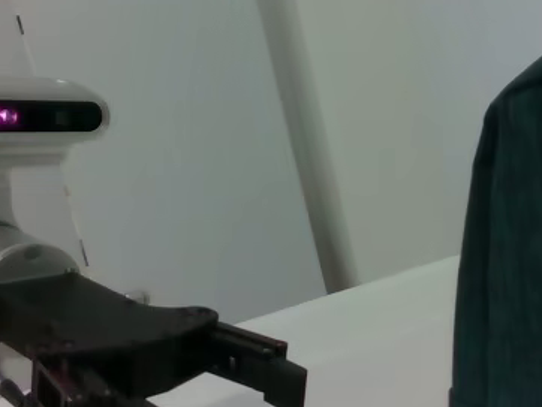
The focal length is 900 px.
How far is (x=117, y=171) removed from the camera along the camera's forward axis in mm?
1351

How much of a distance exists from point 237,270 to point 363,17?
477 mm

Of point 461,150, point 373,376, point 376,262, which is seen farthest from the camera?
point 376,262

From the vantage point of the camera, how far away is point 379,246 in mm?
1220

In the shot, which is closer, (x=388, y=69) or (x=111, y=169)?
(x=388, y=69)

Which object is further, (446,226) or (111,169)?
(111,169)

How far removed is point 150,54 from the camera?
1332mm

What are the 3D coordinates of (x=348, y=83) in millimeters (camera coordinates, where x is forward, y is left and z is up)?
(1169, -100, 157)

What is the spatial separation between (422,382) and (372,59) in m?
0.641

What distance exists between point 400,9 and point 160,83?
0.461 meters

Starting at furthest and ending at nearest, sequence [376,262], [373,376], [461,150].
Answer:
[376,262] → [461,150] → [373,376]

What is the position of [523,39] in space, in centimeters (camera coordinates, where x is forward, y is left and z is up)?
(80.2, -22.6, 14.7)

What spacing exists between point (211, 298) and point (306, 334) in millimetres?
761

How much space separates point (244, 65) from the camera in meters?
1.345

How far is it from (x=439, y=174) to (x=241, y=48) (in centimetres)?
44.7

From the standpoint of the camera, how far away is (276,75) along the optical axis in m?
1.350

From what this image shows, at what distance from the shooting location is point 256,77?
4.429 feet

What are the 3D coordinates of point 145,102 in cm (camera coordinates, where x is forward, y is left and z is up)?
(134.2, 18.4, 14.9)

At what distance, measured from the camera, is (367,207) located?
122.0 cm

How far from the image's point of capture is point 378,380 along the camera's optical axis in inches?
20.87

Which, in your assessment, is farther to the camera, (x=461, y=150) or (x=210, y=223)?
(x=210, y=223)

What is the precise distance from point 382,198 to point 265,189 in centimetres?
26.0

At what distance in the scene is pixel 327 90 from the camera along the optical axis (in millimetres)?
1233
